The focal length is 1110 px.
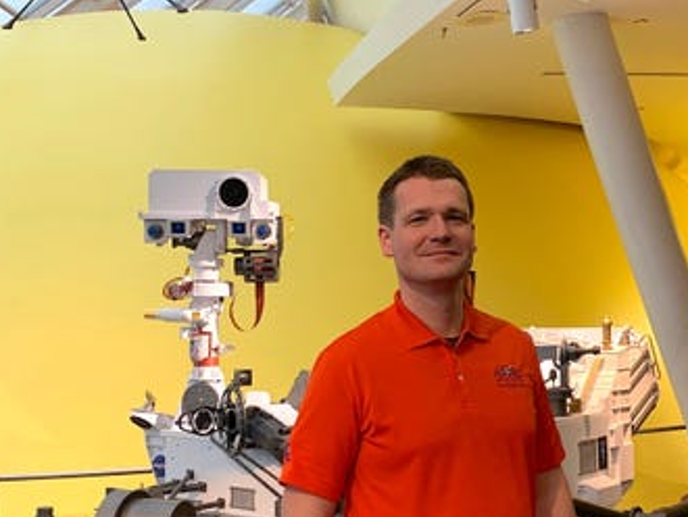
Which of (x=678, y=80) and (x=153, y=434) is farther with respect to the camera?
(x=678, y=80)

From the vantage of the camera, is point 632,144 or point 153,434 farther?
point 632,144

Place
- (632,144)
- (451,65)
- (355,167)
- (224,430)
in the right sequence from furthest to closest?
1. (355,167)
2. (451,65)
3. (632,144)
4. (224,430)

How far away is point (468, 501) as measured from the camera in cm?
187

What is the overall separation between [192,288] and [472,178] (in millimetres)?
4946

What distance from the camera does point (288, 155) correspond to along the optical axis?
965 cm

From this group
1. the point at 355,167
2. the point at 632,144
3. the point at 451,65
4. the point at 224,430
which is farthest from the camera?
the point at 355,167

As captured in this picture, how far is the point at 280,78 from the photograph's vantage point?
10.3 metres

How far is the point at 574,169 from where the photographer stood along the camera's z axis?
1061 centimetres

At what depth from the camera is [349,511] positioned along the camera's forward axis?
6.44 feet

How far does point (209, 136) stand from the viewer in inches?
375

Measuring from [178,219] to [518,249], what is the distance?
189 inches

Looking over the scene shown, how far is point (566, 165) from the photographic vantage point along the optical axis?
34.7 feet

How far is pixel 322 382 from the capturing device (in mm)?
1914

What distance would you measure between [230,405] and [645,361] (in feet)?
9.45

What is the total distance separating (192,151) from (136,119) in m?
0.61

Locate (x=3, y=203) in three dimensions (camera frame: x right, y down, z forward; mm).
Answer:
(-2695, -434, 9129)

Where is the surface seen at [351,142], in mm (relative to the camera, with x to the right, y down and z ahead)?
(73, -1023, 9911)

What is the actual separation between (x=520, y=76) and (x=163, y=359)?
3515 millimetres

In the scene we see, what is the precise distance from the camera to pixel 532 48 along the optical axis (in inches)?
304

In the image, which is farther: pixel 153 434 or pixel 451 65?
pixel 451 65

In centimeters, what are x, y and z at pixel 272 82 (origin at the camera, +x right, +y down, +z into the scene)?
(-64, -159, 1019)

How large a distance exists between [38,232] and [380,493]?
24.6ft
